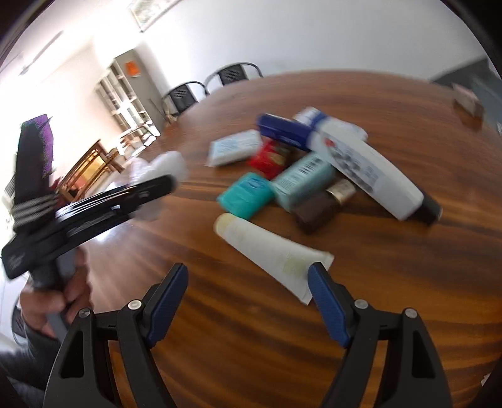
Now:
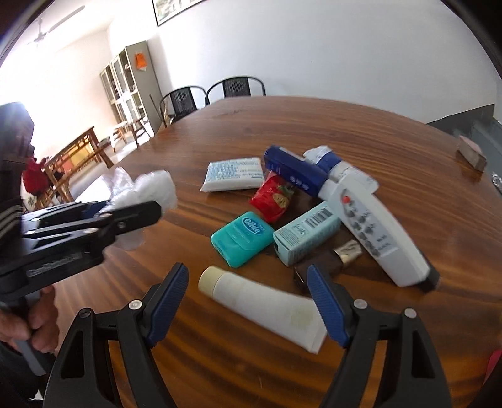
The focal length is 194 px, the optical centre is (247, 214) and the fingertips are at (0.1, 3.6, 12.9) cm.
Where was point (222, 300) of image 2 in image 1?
[231, 241]
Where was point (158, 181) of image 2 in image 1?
[172, 159]
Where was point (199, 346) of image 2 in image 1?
[217, 295]
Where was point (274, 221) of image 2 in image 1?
[273, 177]
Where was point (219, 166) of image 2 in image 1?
[222, 143]
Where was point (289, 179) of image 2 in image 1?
[281, 140]
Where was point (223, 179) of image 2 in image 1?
[227, 152]
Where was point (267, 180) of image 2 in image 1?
[265, 146]
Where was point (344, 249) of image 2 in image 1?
[337, 188]
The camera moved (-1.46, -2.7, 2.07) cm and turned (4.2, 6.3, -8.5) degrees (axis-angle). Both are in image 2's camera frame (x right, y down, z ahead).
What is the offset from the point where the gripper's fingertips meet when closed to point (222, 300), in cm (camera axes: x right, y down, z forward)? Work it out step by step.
Same point in image 1: (231, 241)
Lens distortion: too large to triangulate
Depth ≈ 12.4 cm
Right of the camera ≈ -1.7 cm
Down from the camera ≈ 5.9 cm
From the fingertips = (right, down, depth) - fingertips = (-1.7, 5.9, 12.4) - (0.1, 3.6, 12.9) = (-1.8, 2.3, -0.5) cm
Would the fingertips close on that exact spot? no
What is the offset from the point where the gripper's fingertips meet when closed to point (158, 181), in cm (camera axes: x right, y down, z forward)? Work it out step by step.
Same point in image 1: (172, 159)
Lens distortion: too large to triangulate
Depth ≈ 14.0 cm
Right of the camera ≈ -7.0 cm
Down from the camera ≈ -2.6 cm
From the fingertips = (right, down, depth) - fingertips = (-7.0, -2.6, 14.0) - (0.1, 3.6, 12.9) = (-7.1, -6.2, 1.1) cm
Would the fingertips close on that exact spot? no
